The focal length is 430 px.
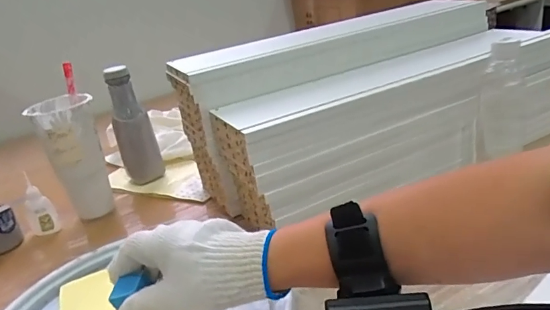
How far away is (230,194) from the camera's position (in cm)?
60.8

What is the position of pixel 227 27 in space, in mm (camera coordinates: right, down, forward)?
(-176, -466, 1588)

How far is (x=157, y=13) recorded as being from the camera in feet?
4.60

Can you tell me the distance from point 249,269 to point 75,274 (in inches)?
11.34

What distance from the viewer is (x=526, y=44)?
615 mm

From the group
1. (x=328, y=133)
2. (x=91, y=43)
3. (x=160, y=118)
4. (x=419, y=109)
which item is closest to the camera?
(x=328, y=133)

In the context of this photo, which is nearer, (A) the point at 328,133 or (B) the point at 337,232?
(B) the point at 337,232

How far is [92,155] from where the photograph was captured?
62.8 cm

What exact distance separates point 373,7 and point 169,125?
0.83m

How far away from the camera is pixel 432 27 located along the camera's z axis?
2.276 ft

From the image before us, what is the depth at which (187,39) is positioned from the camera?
4.953ft

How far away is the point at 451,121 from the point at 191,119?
14.19 inches

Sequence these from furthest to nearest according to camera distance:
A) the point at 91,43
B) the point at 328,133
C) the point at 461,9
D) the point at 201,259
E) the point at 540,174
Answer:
the point at 91,43
the point at 461,9
the point at 328,133
the point at 201,259
the point at 540,174

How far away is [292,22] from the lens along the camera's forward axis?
150.7 cm

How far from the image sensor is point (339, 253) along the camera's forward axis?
0.29m

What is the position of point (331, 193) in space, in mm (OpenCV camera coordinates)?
(68, 46, 519)

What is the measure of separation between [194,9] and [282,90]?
101.0cm

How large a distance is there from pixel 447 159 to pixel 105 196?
0.51 metres

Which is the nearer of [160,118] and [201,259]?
[201,259]

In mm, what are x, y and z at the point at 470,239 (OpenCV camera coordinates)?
(127, 55, 281)

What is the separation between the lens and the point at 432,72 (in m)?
0.56

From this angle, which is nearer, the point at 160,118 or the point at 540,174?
the point at 540,174

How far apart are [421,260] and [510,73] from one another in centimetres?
38.9
